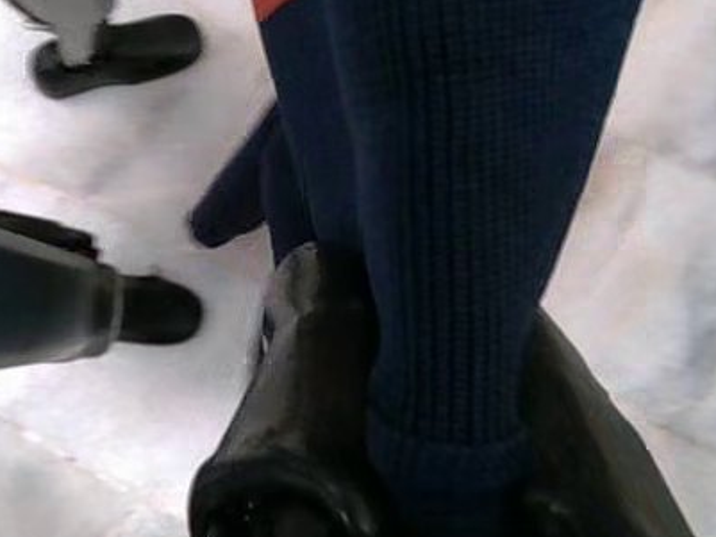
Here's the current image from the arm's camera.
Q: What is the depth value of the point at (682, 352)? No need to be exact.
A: Somewhere near 0.82 meters.
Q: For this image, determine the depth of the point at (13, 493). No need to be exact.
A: The camera is 0.71 meters from the point at (13, 493).
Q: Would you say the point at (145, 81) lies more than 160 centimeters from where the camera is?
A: no
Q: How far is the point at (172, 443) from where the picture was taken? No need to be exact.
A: It's 0.73 meters away.
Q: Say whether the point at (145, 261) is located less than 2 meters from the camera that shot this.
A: yes
